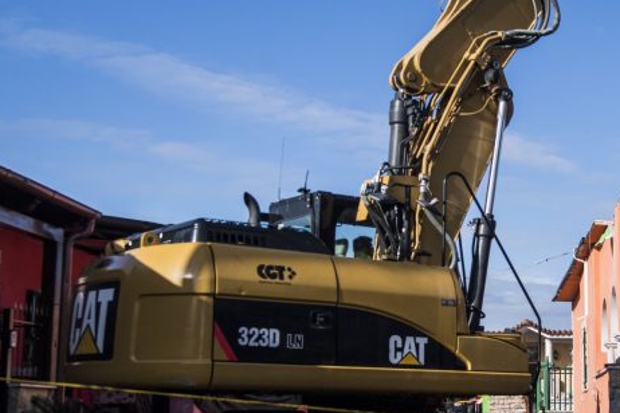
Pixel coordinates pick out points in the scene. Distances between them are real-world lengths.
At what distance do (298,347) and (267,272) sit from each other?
0.60m

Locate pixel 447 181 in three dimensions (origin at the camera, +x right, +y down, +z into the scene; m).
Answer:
(1.25, -0.23, 9.93)

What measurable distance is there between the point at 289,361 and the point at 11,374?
5.43m

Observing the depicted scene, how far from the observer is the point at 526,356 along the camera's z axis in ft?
29.3

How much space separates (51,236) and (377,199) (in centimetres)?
555

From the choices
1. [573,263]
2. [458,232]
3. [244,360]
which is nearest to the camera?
[244,360]

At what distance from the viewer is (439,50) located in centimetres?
1035

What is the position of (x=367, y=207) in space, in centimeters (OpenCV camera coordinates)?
(48, 1, 919)

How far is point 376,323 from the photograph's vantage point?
837cm

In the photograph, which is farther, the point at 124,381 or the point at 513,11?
the point at 513,11

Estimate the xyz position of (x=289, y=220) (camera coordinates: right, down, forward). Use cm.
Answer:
(-17, 12, 951)

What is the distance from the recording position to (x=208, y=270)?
8019mm

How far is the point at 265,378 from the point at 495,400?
40.0ft

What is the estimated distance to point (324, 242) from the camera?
9.12 meters

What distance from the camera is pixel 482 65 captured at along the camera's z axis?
10.2 m

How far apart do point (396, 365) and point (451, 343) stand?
1.71 feet

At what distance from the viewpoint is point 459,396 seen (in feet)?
29.2

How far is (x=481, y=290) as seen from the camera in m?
9.13

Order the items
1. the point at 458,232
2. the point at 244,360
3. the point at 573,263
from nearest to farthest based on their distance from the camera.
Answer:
the point at 244,360
the point at 458,232
the point at 573,263

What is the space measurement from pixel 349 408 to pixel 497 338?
1.38 m

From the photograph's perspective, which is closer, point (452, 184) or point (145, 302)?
point (145, 302)

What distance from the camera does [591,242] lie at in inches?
708
